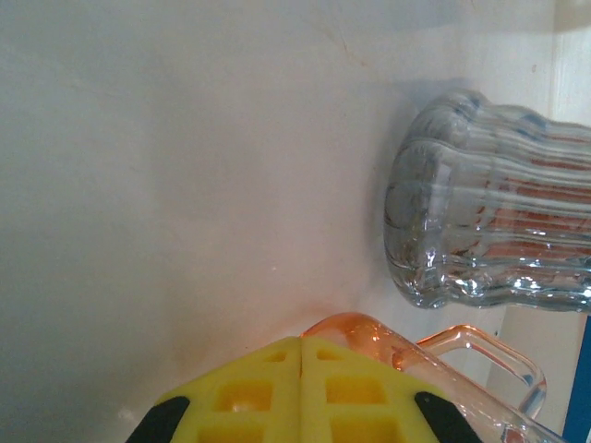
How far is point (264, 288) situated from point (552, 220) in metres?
0.11

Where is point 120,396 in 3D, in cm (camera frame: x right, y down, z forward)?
(-3.8, 3.8, 7.8)

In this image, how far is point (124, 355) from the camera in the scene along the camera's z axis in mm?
77

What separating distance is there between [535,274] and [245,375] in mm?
123

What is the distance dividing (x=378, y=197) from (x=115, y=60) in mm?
119

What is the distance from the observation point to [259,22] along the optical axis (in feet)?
0.29

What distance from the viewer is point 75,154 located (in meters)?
0.06

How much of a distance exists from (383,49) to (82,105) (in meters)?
0.12

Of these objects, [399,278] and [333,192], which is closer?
[333,192]

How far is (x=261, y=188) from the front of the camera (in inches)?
3.99

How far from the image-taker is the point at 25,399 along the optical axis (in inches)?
2.50

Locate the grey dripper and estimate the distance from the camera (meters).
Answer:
(489, 231), 0.139 meters

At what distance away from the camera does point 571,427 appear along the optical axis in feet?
2.08

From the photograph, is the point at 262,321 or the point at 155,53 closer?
the point at 155,53

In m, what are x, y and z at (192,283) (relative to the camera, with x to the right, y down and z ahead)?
(-0.025, 0.015, 0.088)

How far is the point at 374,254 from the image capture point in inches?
6.66

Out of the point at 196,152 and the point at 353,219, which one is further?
the point at 353,219

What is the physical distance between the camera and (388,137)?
0.516 feet
